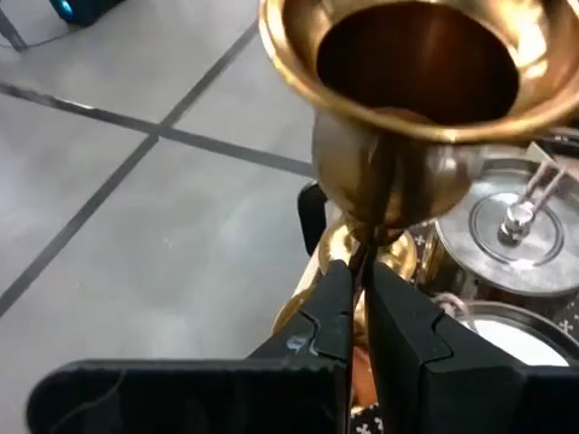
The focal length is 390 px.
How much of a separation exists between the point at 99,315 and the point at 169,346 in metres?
0.312

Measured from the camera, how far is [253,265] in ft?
4.817

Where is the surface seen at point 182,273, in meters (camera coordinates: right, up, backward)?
(-0.396, -0.210, -1.500)

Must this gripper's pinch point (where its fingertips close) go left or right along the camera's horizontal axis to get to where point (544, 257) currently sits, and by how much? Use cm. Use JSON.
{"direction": "right", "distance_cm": 8.8}

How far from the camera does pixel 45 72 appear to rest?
2.551 meters

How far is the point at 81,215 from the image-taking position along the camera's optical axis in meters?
1.765

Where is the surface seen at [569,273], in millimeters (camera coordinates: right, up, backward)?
(114, -23, -149)

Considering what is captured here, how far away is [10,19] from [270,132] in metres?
2.095

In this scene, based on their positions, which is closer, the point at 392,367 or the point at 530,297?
the point at 392,367

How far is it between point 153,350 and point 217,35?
199.1 cm

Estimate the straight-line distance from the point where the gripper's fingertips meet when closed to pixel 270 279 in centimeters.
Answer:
133.6

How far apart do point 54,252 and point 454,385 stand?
1.887 metres

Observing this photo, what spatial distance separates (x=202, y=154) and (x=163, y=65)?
88.3cm

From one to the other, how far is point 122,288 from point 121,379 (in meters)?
1.605

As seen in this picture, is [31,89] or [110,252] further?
[31,89]

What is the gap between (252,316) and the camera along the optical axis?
4.423ft

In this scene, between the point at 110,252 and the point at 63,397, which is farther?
the point at 110,252

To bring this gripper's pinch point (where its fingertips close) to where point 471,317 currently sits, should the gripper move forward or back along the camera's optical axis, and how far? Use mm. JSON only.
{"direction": "forward", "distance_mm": 33}

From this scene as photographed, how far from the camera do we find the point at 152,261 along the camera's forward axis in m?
1.557

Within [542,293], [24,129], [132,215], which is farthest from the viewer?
[24,129]

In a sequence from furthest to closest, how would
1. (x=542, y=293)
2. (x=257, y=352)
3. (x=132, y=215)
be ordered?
1. (x=132, y=215)
2. (x=542, y=293)
3. (x=257, y=352)

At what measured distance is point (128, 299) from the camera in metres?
1.469

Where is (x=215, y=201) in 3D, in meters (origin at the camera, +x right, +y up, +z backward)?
(-0.310, 0.064, -1.690)

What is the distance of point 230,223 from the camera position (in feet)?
5.265

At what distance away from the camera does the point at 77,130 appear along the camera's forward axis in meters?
2.141

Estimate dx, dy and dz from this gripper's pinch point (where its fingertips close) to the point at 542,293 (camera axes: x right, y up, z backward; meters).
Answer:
(0.081, -0.010, -0.038)

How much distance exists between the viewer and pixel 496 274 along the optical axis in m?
0.153
